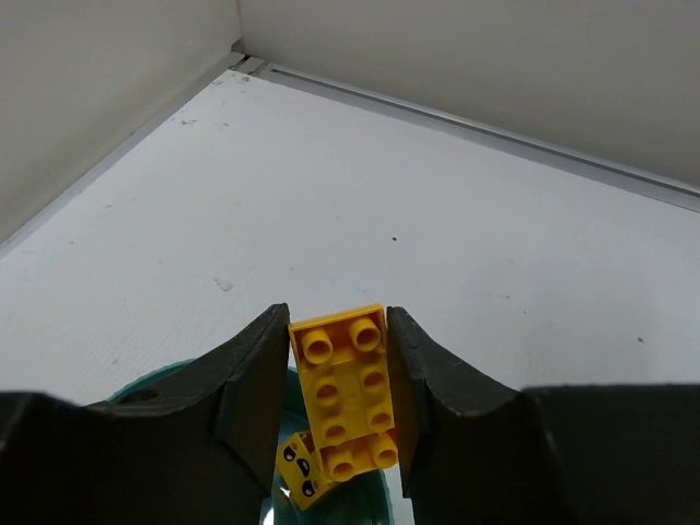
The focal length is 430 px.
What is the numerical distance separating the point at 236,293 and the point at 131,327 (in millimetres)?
79

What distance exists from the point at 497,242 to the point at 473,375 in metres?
0.311

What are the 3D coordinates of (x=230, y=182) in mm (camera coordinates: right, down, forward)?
(-116, -82, 405)

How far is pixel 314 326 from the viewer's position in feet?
0.462

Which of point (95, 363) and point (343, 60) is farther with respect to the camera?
point (343, 60)

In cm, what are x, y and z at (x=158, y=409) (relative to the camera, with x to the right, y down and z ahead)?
(-2.8, 2.0, 6.1)

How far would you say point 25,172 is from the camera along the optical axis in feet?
1.236

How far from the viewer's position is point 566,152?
1.558 ft

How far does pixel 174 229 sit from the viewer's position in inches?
14.53

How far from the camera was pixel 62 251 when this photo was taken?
1.151 feet

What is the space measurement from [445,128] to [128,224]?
34.8 centimetres

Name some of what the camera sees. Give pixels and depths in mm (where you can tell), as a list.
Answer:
- round teal tub (151, 381)
- yellow studded lego brick (352, 394): 147 mm

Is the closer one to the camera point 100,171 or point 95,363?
point 95,363

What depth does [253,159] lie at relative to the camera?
16.74 inches

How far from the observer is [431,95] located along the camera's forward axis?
0.522 m

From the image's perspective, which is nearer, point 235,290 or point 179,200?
point 235,290

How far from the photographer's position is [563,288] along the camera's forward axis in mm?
350

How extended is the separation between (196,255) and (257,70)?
306 millimetres
